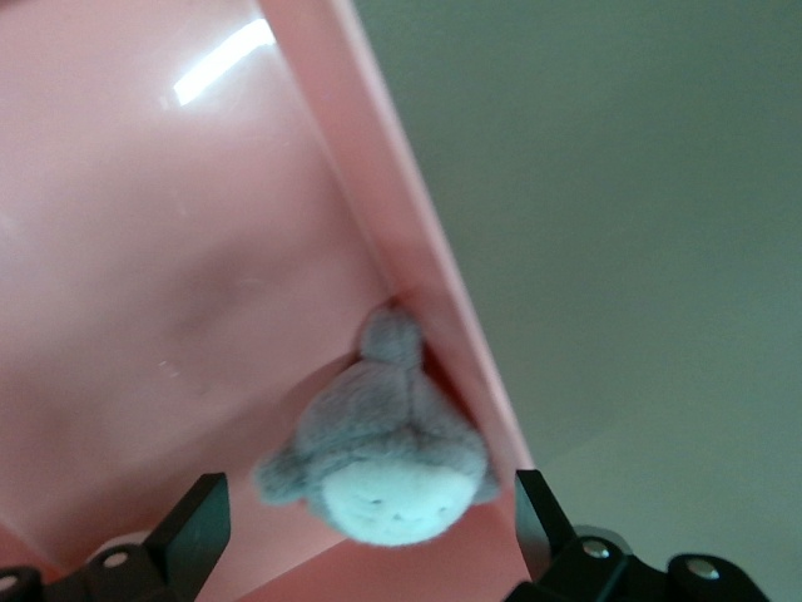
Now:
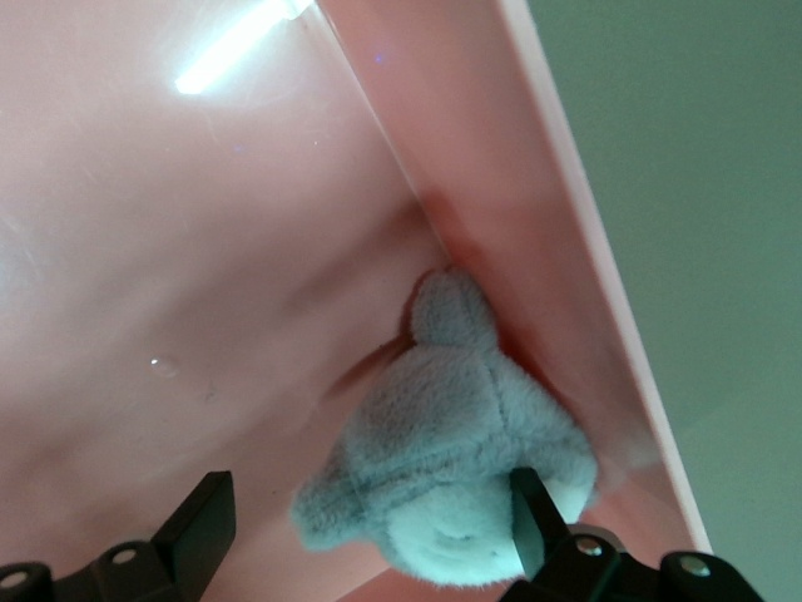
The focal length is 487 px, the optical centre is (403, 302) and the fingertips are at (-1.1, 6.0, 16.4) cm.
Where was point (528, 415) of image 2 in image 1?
[429, 417]
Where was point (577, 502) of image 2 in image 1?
[467, 486]
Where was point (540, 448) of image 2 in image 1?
[436, 441]
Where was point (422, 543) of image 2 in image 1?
[346, 505]
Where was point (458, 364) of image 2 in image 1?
[384, 375]
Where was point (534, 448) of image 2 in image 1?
[431, 440]
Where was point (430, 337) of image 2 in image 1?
[369, 355]
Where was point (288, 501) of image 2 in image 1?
[252, 467]
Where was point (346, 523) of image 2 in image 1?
[292, 485]
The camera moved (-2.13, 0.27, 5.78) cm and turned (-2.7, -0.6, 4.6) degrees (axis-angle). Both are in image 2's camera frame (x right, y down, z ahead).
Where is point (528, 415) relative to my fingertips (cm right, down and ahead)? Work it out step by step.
Same point in image 1: (429, 417)
Lens distortion: small
With the camera's turn undone = (429, 417) rotated by (2.7, 0.6, -4.6) degrees = (442, 390)
Shift in x = 442 − 528 = -86 px
Pixels from centre = 442 − 403 = 39 px
Depth = (focal length × move right − pixels from centre × move ahead) ÷ shift = (487 × (-2.13) − 39 × 5.78) ÷ (-86) = (-1037.31 − 225.42) ÷ (-86) = -1262.73 ÷ (-86) = 14.7 cm
Right of the camera = (x − centre x) × depth ÷ focal length = (528 − 403) × 14.7 ÷ 487 = 3.8 cm
Down from the camera = (y − centre y) × depth ÷ focal length = (415 − 302) × 14.7 ÷ 487 = 3.4 cm
From the fingertips = (right, down, depth) − fingertips = (3.8, 3.4, 14.7) − (-1.1, 6.0, 16.4) = (4.9, -2.6, -1.7) cm
Between the fingers? no
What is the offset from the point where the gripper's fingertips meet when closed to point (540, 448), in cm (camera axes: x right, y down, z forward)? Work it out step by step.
Same point in image 1: (436, 441)
Lens distortion: small
With the camera's turn undone = (436, 441) rotated by (2.7, 0.6, -4.6) degrees = (451, 413)
Shift in x = 451 − 540 = -89 px
Pixels from centre = 451 − 403 = 48 px
Depth = (focal length × move right − pixels from centre × move ahead) ÷ shift = (487 × (-2.13) − 48 × 5.78) ÷ (-89) = (-1037.31 − 277.44) ÷ (-89) = -1314.75 ÷ (-89) = 14.8 cm
Right of the camera = (x − centre x) × depth ÷ focal length = (540 − 403) × 14.8 ÷ 487 = 4.2 cm
Down from the camera = (y − centre y) × depth ÷ focal length = (448 − 302) × 14.8 ÷ 487 = 4.4 cm
From the fingertips = (right, down, depth) − fingertips = (4.2, 4.4, 14.8) − (-1.1, 6.0, 16.4) = (5.3, -1.6, -1.6) cm
Between the fingers? no
